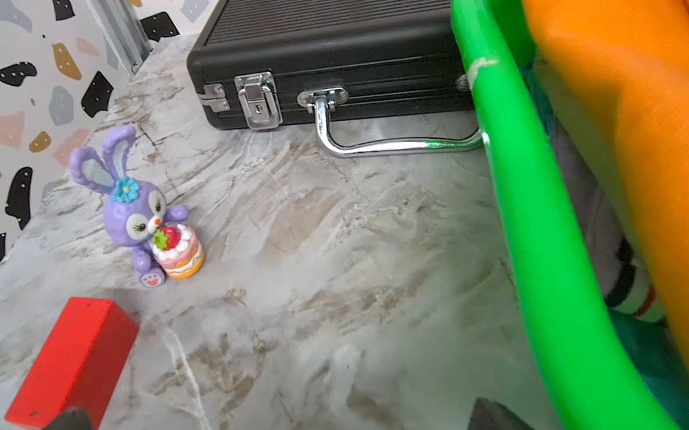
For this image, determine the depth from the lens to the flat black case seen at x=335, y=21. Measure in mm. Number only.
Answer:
252
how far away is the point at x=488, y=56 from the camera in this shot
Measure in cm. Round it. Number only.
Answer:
15
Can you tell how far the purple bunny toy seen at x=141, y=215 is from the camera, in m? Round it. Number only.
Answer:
0.20
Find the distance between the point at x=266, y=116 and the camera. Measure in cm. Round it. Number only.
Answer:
27
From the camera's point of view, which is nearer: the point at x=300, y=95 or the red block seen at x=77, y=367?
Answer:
red block seen at x=77, y=367
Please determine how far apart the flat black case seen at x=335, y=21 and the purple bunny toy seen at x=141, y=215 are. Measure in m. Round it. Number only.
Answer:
0.17
